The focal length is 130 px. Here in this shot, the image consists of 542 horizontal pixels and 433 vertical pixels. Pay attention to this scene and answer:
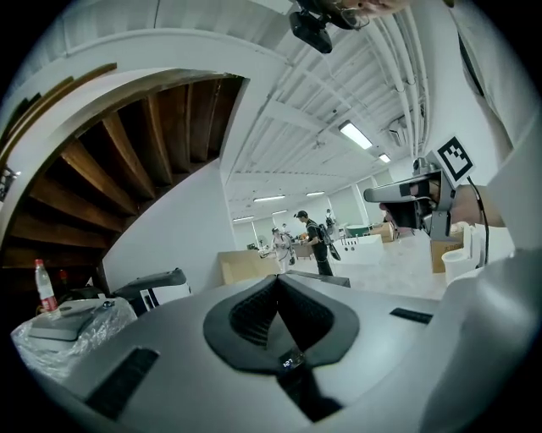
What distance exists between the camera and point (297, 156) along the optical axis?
2.522 m

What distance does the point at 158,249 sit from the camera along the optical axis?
45.14 inches

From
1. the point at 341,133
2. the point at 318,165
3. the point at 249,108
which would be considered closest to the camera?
the point at 249,108

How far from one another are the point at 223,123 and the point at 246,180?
1.483 metres

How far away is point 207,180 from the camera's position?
1668mm

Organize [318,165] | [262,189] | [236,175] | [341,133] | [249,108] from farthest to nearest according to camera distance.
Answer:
[262,189]
[318,165]
[236,175]
[341,133]
[249,108]

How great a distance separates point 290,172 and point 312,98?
6.678 feet

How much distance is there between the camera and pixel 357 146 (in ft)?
6.994

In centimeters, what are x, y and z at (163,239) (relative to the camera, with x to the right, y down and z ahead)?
(-125.8, 30.3, 119.6)

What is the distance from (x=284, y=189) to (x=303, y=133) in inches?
98.38

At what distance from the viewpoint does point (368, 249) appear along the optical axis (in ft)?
8.683

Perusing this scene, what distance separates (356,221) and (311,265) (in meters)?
2.760

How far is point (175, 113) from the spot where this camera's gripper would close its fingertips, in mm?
1197

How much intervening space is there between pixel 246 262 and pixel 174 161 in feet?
4.416

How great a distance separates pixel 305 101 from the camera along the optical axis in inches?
48.42

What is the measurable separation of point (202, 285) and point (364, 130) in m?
3.648

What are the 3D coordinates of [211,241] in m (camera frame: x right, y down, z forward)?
(-0.787, 0.361, 1.542)

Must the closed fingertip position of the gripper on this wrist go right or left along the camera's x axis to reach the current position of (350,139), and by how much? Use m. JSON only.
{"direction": "right", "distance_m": 1.419}

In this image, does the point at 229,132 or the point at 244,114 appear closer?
the point at 244,114

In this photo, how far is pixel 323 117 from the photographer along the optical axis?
151.5 centimetres

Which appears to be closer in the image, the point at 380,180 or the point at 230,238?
the point at 230,238

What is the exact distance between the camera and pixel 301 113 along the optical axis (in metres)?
1.356

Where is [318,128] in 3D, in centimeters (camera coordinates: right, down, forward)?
(62.2, -116.4, 148.9)

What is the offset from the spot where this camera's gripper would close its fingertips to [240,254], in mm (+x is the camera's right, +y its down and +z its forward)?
(-429, 496, 1544)

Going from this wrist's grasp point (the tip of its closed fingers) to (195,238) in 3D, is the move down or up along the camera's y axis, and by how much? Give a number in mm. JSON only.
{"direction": "down", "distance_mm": 261}

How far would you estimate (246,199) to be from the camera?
4.366 meters

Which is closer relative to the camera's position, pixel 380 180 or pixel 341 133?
pixel 341 133
